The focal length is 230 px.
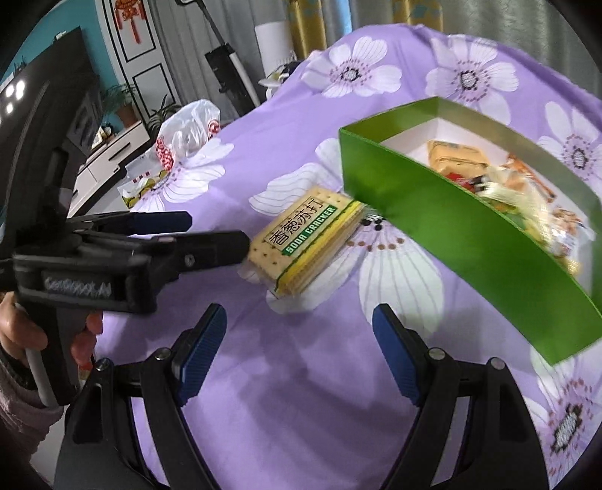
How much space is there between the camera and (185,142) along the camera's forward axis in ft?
1.982

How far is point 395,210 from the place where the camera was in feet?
0.585

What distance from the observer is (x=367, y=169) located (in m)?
0.177

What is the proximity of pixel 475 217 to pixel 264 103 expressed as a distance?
462mm

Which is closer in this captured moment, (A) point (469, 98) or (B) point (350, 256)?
(B) point (350, 256)

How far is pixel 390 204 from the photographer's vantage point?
0.589ft

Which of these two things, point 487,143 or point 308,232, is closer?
point 308,232

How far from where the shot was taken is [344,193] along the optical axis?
0.227m

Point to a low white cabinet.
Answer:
(108, 150)

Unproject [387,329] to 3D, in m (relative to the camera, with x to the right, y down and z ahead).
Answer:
(0.038, 0.037, 0.094)

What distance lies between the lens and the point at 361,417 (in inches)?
4.10

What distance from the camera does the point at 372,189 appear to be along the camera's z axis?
188 millimetres

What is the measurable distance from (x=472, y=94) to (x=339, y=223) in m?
0.452

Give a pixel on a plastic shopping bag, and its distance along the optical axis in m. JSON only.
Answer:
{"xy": [188, 128], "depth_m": 0.595}

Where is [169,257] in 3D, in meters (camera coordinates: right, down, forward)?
(-0.050, 0.004, 0.077)

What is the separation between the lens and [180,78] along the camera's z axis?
1503 millimetres

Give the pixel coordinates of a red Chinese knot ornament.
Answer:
(129, 15)

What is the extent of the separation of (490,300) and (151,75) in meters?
2.505

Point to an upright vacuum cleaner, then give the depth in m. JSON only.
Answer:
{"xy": [225, 75], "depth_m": 0.945}

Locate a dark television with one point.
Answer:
(49, 109)

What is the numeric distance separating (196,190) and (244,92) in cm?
114.7

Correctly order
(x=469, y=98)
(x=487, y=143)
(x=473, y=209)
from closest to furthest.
(x=473, y=209) < (x=487, y=143) < (x=469, y=98)
